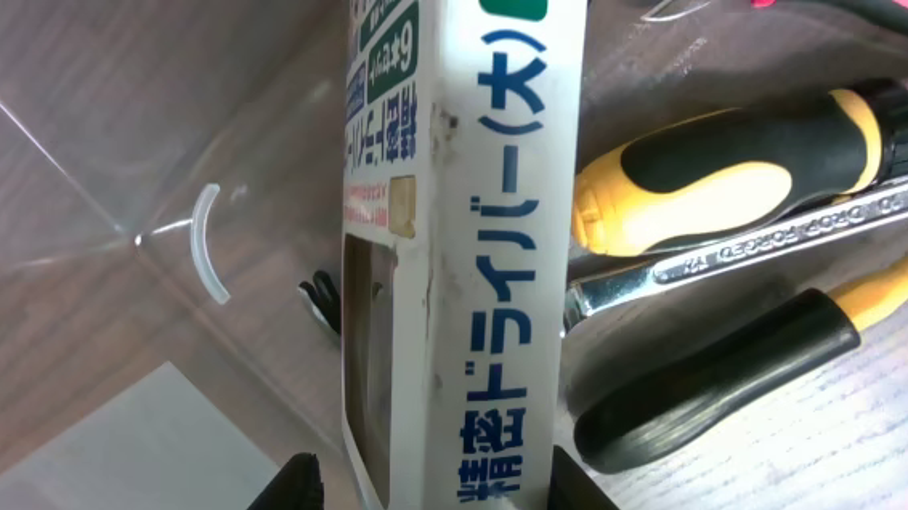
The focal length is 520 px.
Input: In the approach direction, what's the distance between the fingertips and the yellow-and-black screwdriver at (658, 411)?
A. 4.1 cm
B. 2.1 cm
C. 1.1 cm
Output: A. 4.1 cm
Input: Is the yellow-and-black screwdriver at (658, 411) on the left or right of the gripper as seen in the photo?
A. right
B. left
Output: A. right
Input: If I wanted my jaws lined up with the box at (462, 66), how far would I slide sideways in centimeters?
Output: right by 0.3 cm
Input: In the wrist camera image, does the gripper need to move up or down to point straight at the box at (462, 66)?
A. down
B. up
Output: B. up
Input: Please report the distance between the lens and the box at (462, 66).
A. 11.3 cm
B. 3.7 cm
C. 2.1 cm
D. 6.5 cm
Output: D. 6.5 cm
